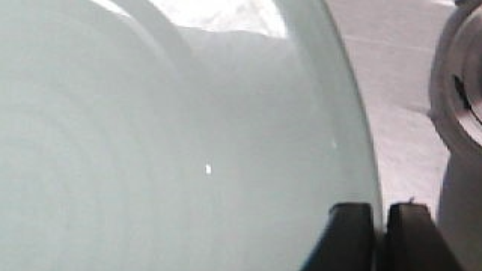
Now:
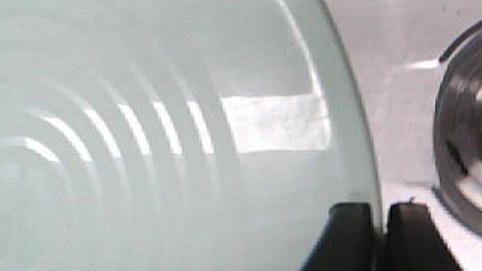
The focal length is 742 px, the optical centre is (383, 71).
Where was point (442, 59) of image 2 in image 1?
[458, 2]
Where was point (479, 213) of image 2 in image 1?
[476, 147]
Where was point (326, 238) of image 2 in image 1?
on the gripper
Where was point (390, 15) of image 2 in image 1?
out of view
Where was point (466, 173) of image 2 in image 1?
[468, 109]
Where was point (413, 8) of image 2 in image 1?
out of view
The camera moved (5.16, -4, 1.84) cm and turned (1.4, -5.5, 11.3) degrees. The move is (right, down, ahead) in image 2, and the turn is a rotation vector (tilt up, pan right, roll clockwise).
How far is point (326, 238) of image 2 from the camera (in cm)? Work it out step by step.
Match in image 1: it moves with the camera, so can't triangulate
Depth: about 10.1 cm
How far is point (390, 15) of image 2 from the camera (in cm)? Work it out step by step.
Match in image 1: out of view, so can't triangulate
Depth: about 47.9 cm
